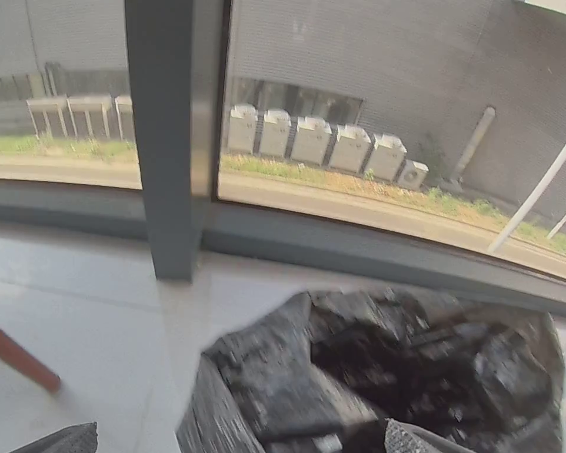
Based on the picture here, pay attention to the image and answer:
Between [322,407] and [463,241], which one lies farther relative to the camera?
[463,241]

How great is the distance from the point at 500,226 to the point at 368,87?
41.7 cm

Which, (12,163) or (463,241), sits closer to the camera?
(12,163)

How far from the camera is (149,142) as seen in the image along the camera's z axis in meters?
0.31

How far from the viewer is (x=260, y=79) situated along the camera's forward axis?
1.391 ft

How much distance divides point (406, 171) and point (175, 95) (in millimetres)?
396

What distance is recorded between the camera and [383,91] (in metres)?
0.44

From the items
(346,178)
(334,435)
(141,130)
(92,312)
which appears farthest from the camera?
(346,178)

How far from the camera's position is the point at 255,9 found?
1.188ft

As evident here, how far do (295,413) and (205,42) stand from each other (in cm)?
34.1

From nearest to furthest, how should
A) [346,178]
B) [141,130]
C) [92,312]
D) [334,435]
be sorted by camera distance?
[334,435] < [141,130] < [92,312] < [346,178]

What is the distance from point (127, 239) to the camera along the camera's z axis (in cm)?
50.2

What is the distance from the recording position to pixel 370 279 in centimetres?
56.5

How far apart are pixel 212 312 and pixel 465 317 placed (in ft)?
1.13

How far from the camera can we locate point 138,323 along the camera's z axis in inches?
15.63

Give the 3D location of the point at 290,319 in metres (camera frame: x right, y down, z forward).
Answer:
(0.005, 0.055, 0.180)

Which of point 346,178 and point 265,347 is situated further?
point 346,178

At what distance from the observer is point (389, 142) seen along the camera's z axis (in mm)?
488

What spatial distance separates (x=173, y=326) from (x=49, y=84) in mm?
442

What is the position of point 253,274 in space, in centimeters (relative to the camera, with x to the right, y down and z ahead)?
(-4.9, 8.2, 51.8)

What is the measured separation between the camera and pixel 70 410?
0.28m

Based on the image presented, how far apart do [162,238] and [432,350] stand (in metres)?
0.35

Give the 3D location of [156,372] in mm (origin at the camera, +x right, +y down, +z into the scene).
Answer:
(-165, 192, 351)
